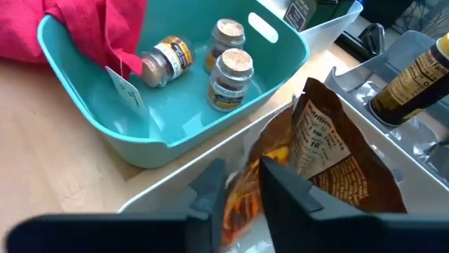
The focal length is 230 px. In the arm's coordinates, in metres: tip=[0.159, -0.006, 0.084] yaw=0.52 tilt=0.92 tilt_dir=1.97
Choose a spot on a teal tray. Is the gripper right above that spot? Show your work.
Teal tray: pixel (83, 105)
Spot straight below the gripper: (216, 210)
Offset right in the picture ≈ -0.095 m
Offset up in the picture ≈ 0.044 m
Picture right, in the arm's axes = (cos(yaw), sin(yaw)) = (cos(0.52), sin(0.52)) = (0.868, 0.497)
Picture up, in the arm's axes = (-sin(yaw), cos(yaw)) = (-0.497, 0.868)
Move = offset right × picture right + offset up × picture up = -0.095 × (0.868, 0.497) + 0.044 × (-0.497, 0.868) = (-0.104, -0.009) m
Target = tip + move = (0.159, -0.006) + (-0.104, -0.009) = (0.055, -0.015) m
Length of the move = √((-0.104)² + (-0.009)²) = 0.104 m
Lined up (within 0.02 m)? 0.104 ≥ 0.02, so no
